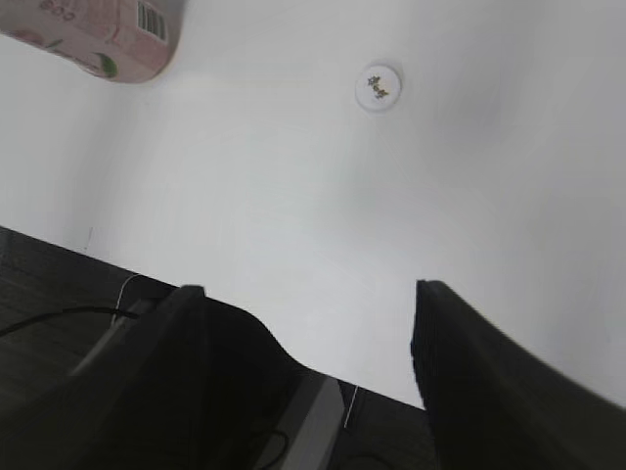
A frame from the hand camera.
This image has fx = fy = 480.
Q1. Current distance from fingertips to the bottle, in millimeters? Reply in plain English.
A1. The Euclidean distance from the gripper fingertips to the bottle is 239 mm.

